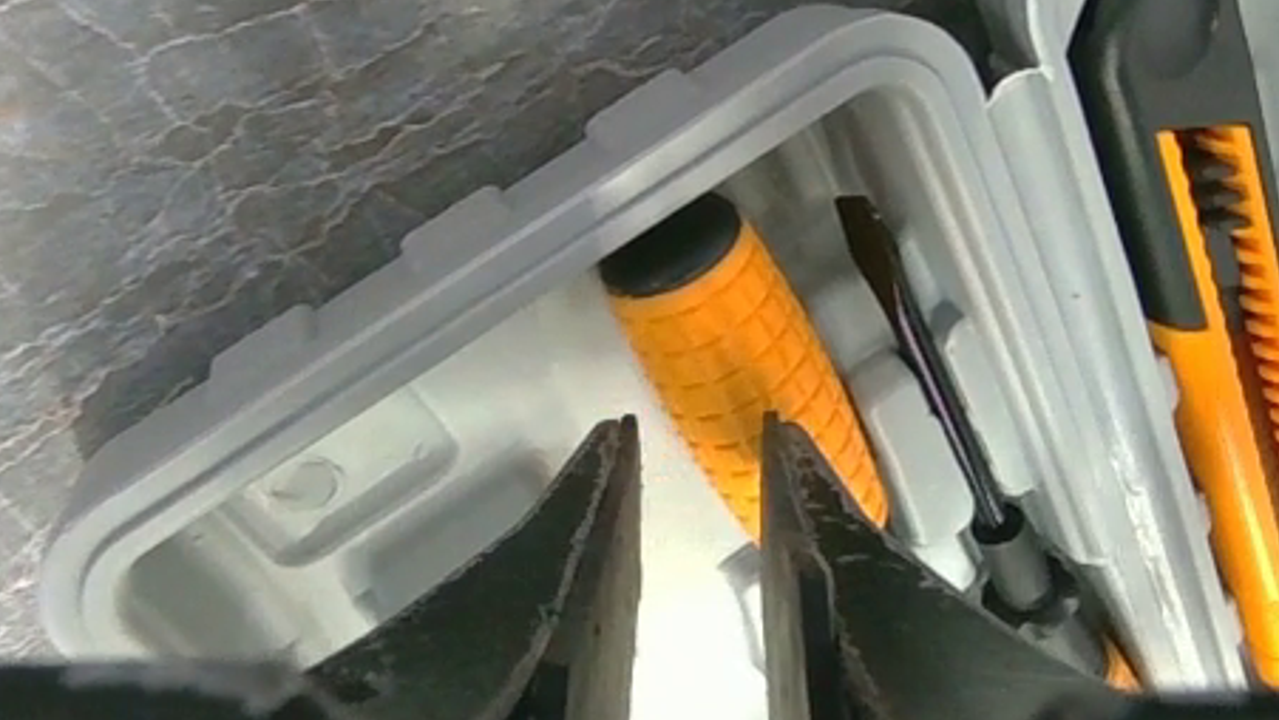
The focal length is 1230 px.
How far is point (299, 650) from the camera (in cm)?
17.0
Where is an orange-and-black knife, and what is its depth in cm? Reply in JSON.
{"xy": [1158, 52], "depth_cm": 15.5}
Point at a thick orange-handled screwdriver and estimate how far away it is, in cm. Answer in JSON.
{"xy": [707, 307], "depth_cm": 14.4}
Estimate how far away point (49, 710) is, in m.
0.033
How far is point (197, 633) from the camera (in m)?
0.157
